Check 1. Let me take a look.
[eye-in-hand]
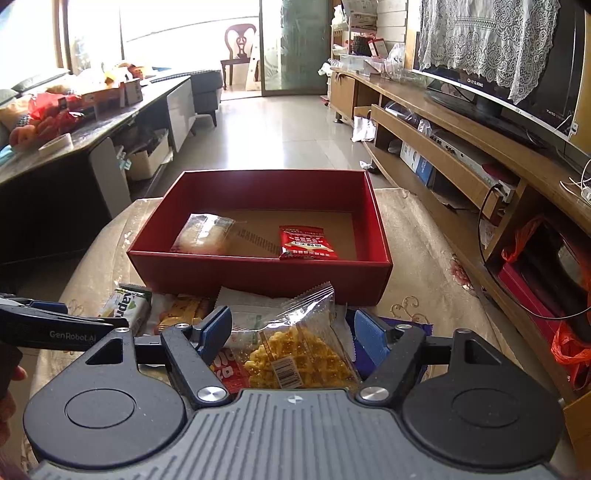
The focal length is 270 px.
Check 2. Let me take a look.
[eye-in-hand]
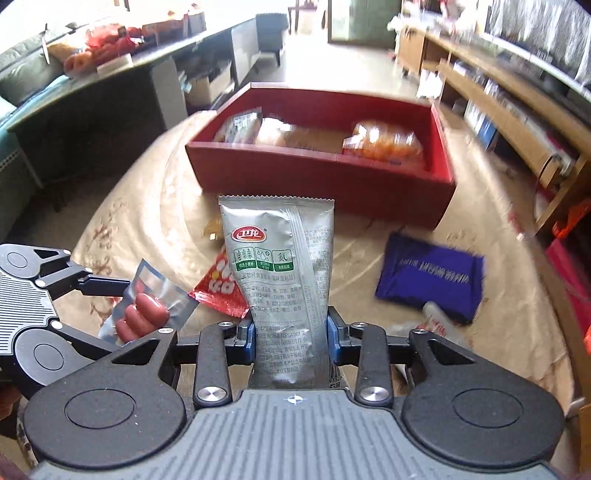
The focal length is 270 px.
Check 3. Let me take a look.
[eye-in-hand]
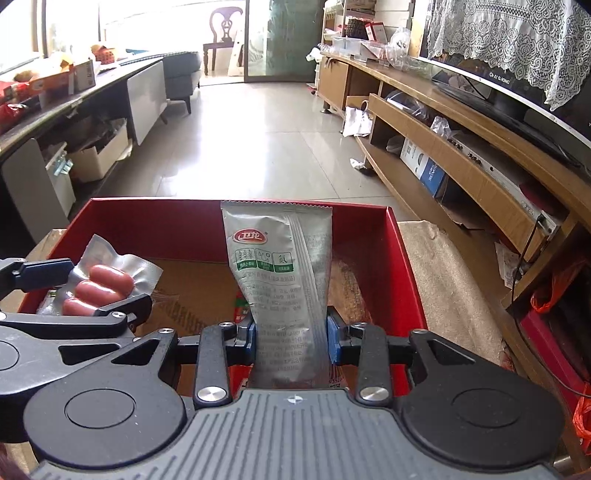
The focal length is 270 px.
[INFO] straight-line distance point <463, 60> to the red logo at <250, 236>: 85.8 cm
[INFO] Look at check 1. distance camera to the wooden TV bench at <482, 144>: 43.5 cm
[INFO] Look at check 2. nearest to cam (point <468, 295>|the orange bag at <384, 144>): point <468, 295>
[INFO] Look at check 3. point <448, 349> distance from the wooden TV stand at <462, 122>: 49.4 cm
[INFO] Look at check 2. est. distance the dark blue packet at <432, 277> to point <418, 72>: 136.6 cm
